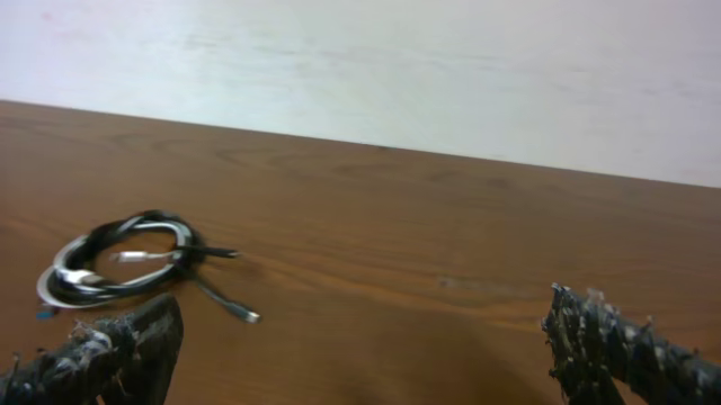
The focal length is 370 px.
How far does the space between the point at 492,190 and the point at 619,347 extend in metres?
0.460

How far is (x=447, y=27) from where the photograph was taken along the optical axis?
1.680ft

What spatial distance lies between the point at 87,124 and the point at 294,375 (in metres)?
0.650

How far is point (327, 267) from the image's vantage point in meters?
0.362

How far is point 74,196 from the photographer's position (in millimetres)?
452

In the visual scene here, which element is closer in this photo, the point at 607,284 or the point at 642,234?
the point at 607,284

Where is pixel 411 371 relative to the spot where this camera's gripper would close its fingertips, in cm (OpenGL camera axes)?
(4.1, -9.2, -17.4)

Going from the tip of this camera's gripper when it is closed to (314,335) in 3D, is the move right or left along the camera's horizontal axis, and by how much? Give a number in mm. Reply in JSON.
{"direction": "left", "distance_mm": 34}

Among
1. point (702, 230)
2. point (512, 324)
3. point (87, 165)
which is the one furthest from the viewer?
point (87, 165)

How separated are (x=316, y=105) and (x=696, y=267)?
535mm

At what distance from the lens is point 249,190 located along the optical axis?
47.9 cm

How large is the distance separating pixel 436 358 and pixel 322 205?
9.29 inches

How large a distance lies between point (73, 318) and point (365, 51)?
0.478 metres

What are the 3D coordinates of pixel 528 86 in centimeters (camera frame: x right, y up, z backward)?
(25.0, 16.7, -52.9)

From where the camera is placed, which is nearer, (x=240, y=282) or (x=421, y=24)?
(x=240, y=282)

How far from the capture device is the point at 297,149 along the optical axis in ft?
1.961

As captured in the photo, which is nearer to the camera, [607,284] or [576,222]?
[607,284]

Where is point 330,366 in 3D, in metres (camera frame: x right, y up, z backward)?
(-0.019, -0.123, -0.270)

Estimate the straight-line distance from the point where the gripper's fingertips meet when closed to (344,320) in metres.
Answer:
0.222

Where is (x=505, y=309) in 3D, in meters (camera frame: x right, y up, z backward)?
(0.132, -0.097, -0.323)

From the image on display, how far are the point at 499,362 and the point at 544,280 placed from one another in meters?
0.118

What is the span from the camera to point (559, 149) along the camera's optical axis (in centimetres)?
56.6

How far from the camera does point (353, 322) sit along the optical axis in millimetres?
305

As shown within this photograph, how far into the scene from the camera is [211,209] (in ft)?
1.442

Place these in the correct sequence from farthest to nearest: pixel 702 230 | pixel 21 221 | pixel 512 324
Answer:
pixel 702 230 → pixel 21 221 → pixel 512 324

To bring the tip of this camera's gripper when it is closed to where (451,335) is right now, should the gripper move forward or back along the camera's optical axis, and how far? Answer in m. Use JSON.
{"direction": "forward", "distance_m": 0.203}

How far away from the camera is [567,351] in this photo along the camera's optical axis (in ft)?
0.283
